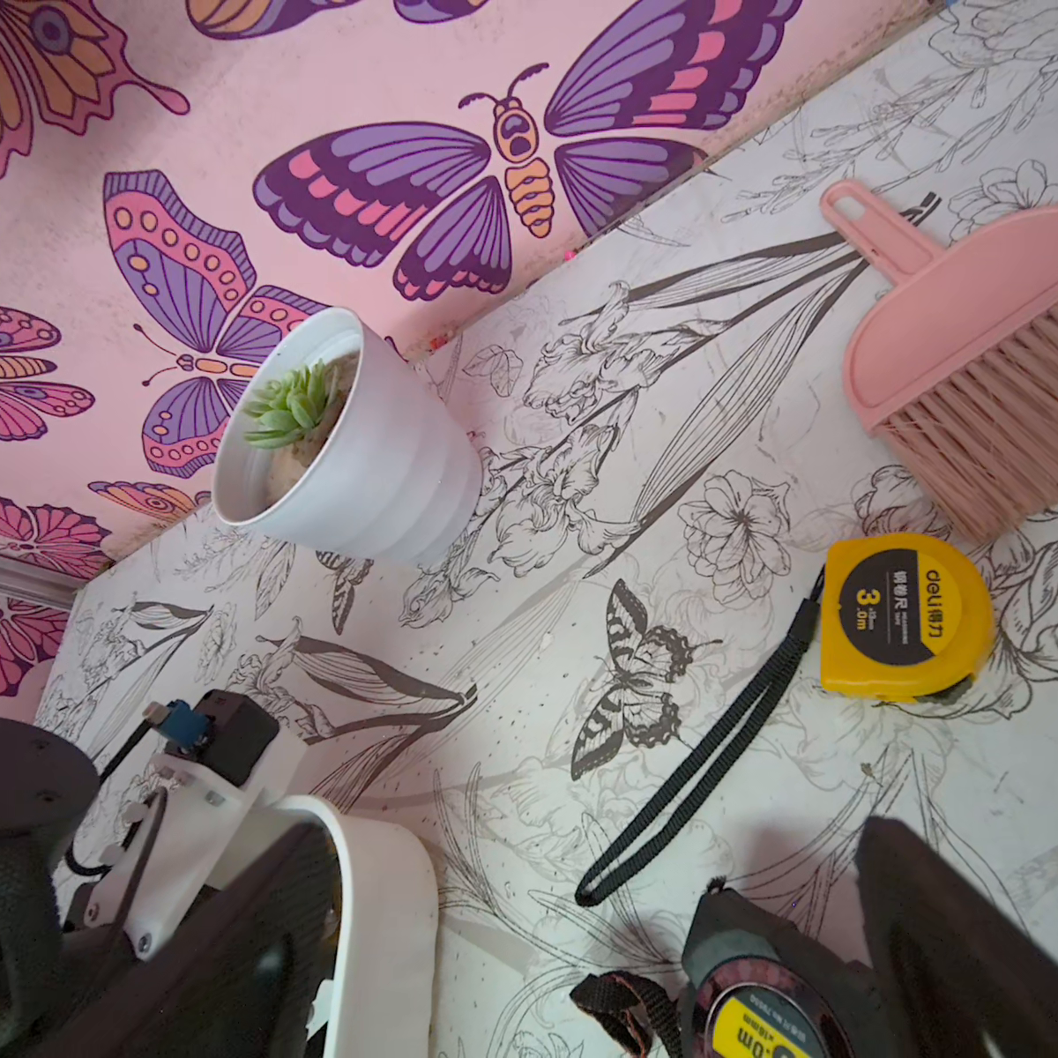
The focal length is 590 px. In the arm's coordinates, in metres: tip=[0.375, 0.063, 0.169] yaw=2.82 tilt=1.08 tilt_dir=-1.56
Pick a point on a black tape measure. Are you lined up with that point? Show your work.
Black tape measure: at (759, 999)
Spot straight below the gripper: (831, 873)
Error right in the image ≈ -0.019 m
Error up in the image ≈ -0.032 m
Image right, in the arm's axes = (cos(yaw), sin(yaw)) = (cos(2.82), sin(2.82)) = (-0.949, 0.316)
Image up, in the arm's axes = (-sin(yaw), cos(yaw)) = (-0.316, -0.949)
Move = error right × image right + error up × image up = -0.019 × (-0.949, 0.316) + (-0.032) × (-0.316, -0.949) = (0.028, 0.024) m
Target = tip + move = (0.375, 0.063) + (0.028, 0.024) = (0.403, 0.087) m
Length of the move = √(0.028² + 0.024²) = 0.037 m
Lined up (within 0.02 m)? 0.037 ≥ 0.02, so no
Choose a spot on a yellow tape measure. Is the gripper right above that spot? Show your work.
Yellow tape measure: at (906, 619)
Spot straight below the gripper: (831, 873)
Error right in the image ≈ 0.045 m
Error up in the image ≈ 0.071 m
Image right, in the arm's axes = (cos(yaw), sin(yaw)) = (cos(2.82), sin(2.82)) = (-0.949, 0.316)
Image up, in the arm's axes = (-sin(yaw), cos(yaw)) = (-0.316, -0.949)
Move = error right × image right + error up × image up = 0.045 × (-0.949, 0.316) + 0.071 × (-0.316, -0.949) = (-0.065, -0.053) m
Target = tip + move = (0.375, 0.063) + (-0.065, -0.053) = (0.310, 0.010) m
Length of the move = √((-0.065)² + (-0.053)²) = 0.084 m
Lined up (within 0.02 m)? 0.084 ≥ 0.02, so no
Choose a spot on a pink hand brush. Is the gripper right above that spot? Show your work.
Pink hand brush: at (1042, 347)
Spot straight below the gripper: (831, 873)
Error right in the image ≈ 0.114 m
Error up in the image ≈ 0.164 m
Image right, in the arm's axes = (cos(yaw), sin(yaw)) = (cos(2.82), sin(2.82)) = (-0.949, 0.316)
Image up, in the arm's axes = (-sin(yaw), cos(yaw)) = (-0.316, -0.949)
Move = error right × image right + error up × image up = 0.114 × (-0.949, 0.316) + 0.164 × (-0.316, -0.949) = (-0.160, -0.120) m
Target = tip + move = (0.375, 0.063) + (-0.160, -0.120) = (0.215, -0.057) m
Length of the move = √((-0.160)² + (-0.120)²) = 0.200 m
Lined up (within 0.02 m)? 0.200 ≥ 0.02, so no
